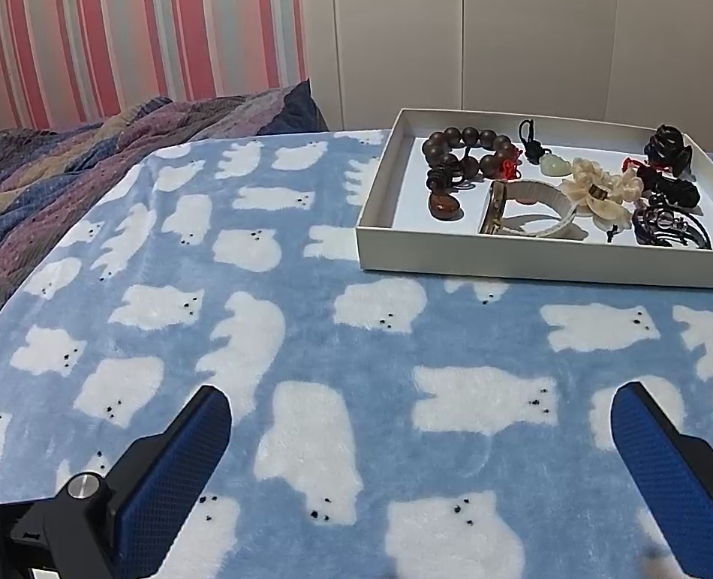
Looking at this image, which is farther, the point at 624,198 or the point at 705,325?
the point at 624,198

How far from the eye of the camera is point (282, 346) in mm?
267

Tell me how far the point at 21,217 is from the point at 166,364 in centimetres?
102.3

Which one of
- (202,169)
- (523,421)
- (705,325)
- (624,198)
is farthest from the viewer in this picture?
(202,169)

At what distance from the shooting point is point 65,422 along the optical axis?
22.8 cm

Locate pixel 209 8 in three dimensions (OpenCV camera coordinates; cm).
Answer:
(-61.7, -108.5, 152.5)

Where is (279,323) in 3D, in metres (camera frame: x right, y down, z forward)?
(-0.047, 0.021, 0.281)

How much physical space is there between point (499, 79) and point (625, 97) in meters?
0.35

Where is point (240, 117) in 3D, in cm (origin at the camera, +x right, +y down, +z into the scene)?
(-34.8, -49.1, 125.5)

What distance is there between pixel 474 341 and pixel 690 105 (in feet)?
3.93

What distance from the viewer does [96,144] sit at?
1.24 meters

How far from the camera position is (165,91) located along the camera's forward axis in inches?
69.90

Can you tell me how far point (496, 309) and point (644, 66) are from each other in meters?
1.09

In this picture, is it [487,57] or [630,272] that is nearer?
[630,272]

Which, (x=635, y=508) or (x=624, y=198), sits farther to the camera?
(x=624, y=198)

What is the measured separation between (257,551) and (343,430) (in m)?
0.07

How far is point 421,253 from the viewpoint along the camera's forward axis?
296 mm

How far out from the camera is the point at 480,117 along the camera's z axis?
44.8cm

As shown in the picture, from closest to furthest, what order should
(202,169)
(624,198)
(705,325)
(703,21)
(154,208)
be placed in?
(705,325)
(624,198)
(154,208)
(202,169)
(703,21)

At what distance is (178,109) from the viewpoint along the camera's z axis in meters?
1.32

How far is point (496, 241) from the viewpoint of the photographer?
278 millimetres

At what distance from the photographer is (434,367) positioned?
248mm

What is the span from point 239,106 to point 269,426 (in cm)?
134.5
